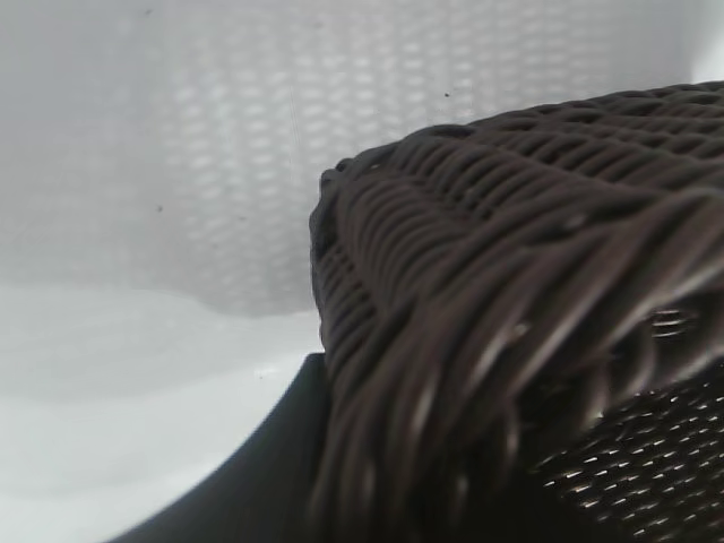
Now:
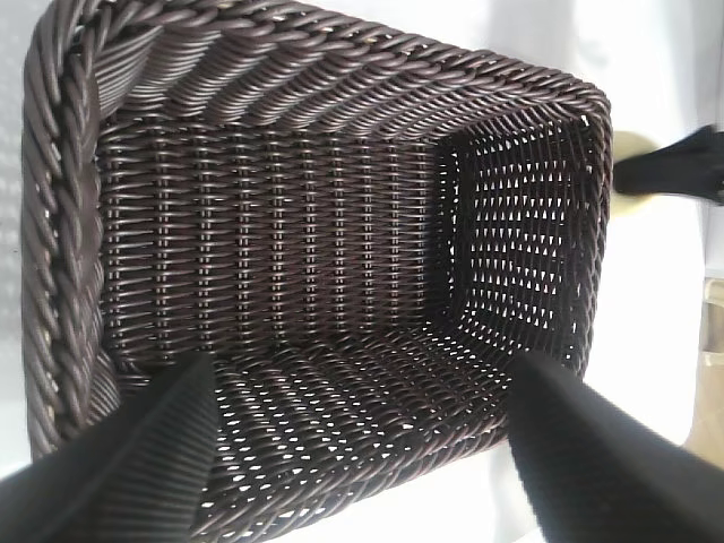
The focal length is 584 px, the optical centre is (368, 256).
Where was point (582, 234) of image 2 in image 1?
out of view
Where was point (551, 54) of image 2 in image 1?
out of view
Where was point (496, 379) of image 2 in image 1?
out of view
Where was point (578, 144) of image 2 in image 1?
out of view
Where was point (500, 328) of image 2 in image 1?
out of view
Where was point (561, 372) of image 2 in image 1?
on the gripper
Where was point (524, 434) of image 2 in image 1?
on the gripper
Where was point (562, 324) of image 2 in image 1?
out of view
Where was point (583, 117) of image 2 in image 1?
out of view
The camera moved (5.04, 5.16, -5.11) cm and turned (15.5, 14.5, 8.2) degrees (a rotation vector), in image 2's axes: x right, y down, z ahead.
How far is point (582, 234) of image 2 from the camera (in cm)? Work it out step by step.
Match in image 1: out of view, so can't triangulate
Estimated depth ≈ 31.5 cm
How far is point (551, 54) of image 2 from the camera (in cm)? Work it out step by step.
Match in image 1: out of view, so can't triangulate
Estimated depth ≈ 47.5 cm
